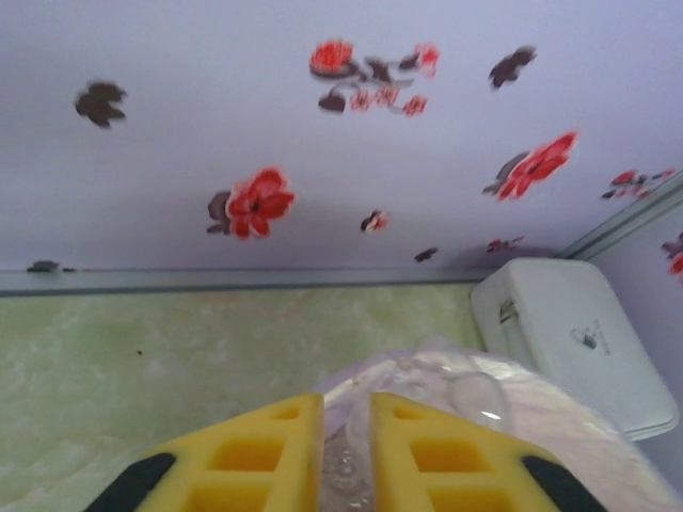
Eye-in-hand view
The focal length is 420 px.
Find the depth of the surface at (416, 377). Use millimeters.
Close to 193 millimeters.
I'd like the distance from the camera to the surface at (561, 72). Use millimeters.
It's roughly 384 millimeters from the lens.
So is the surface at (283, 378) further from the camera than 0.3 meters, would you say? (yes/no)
Yes.
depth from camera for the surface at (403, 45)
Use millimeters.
322 millimeters, roughly.
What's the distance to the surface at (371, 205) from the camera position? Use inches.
It's 19.5 inches away.
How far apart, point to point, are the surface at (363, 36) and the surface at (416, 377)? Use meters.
Roughly 0.247 meters in a straight line.
